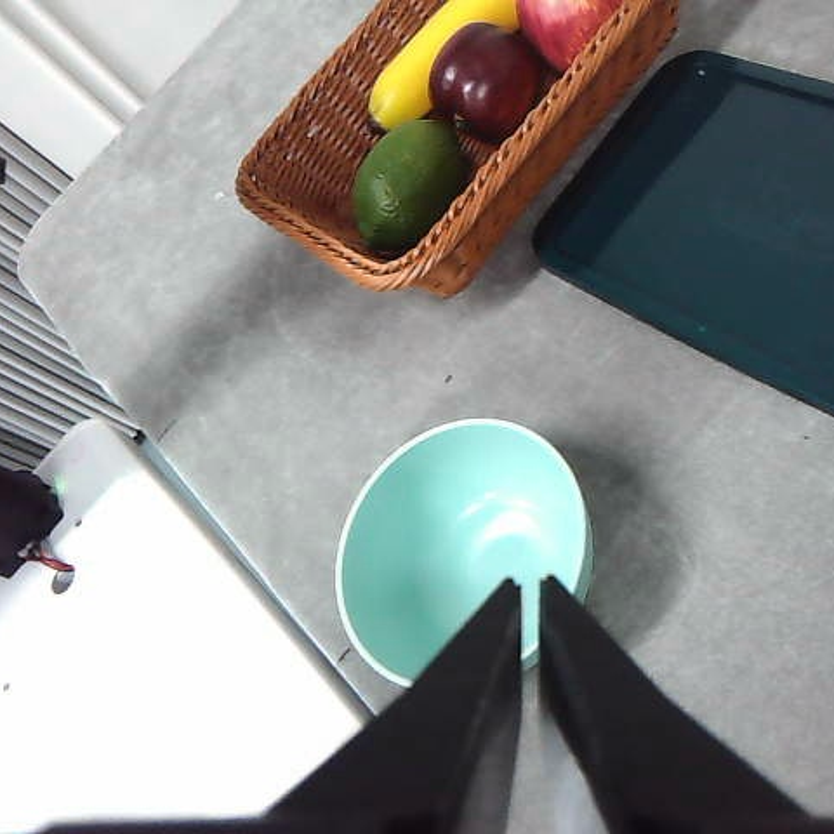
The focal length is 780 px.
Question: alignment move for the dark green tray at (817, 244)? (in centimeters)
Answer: Right: 14.4 centimetres and up: 1.0 centimetres.

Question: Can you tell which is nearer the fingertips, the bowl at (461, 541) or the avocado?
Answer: The bowl.

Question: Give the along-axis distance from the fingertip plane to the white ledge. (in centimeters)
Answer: Approximately 26.3 centimetres.

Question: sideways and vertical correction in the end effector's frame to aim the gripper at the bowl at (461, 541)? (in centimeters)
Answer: Left: 3.3 centimetres and down: 13.0 centimetres.

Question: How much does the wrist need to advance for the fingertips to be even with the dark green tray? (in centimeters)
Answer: Approximately 28.9 centimetres.

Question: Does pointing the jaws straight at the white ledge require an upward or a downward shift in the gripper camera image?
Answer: Down.

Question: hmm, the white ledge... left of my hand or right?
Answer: Left.

